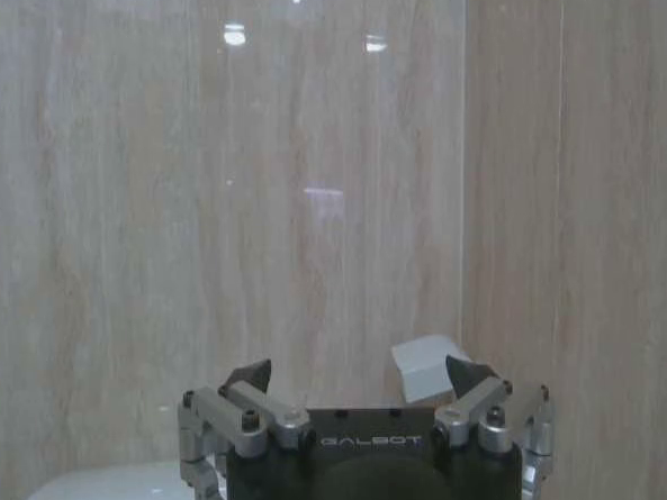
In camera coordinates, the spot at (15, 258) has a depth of 23.7 in.
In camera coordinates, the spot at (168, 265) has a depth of 24.2 in.
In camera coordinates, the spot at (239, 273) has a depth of 24.5 in.
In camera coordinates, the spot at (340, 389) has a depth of 25.1 in.
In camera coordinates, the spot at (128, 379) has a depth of 24.1 in.
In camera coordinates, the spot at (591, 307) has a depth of 14.4 in.
